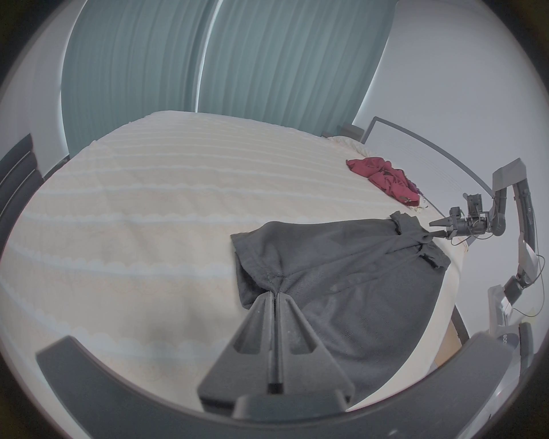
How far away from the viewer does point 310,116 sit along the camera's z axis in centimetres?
136.4

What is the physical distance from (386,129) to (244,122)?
1.28m

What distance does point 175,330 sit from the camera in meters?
0.09

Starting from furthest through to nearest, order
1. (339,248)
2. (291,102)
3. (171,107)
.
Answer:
(291,102)
(171,107)
(339,248)

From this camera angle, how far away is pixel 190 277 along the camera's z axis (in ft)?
0.43

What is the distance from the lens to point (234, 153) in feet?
1.25

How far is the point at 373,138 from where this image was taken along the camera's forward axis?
1.16m

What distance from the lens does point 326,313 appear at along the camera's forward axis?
131mm

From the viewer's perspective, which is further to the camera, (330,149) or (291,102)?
(291,102)

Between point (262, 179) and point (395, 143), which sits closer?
point (262, 179)

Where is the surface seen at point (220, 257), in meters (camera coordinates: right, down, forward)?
(-0.060, 0.042, 0.158)

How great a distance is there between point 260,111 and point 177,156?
1277mm

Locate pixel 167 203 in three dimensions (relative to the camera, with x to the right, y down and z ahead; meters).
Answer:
(-0.159, -0.025, 0.191)

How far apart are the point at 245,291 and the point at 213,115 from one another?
3.518ft

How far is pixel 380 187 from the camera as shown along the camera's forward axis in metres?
0.57

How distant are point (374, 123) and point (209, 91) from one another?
1.62 m

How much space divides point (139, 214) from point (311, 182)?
1.214 feet

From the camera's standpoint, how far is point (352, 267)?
0.604 ft

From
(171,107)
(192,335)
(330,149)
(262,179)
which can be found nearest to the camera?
(192,335)

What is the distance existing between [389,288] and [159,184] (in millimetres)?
406

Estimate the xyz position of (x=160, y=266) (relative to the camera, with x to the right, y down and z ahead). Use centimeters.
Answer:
(-11.7, 4.8, 12.7)

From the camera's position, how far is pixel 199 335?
0.10 metres

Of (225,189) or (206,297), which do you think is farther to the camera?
(225,189)
